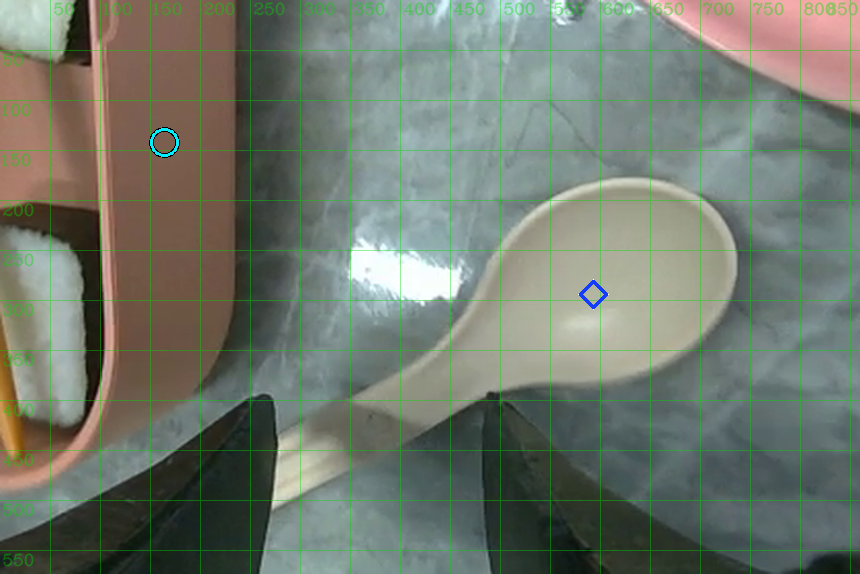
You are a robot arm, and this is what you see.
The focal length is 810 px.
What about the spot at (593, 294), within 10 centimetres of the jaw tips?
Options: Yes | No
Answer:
Yes
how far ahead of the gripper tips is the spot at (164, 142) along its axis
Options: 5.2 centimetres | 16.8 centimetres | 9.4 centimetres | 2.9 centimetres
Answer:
2.9 centimetres
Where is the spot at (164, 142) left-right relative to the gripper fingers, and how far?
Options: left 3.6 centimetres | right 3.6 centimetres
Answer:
left 3.6 centimetres
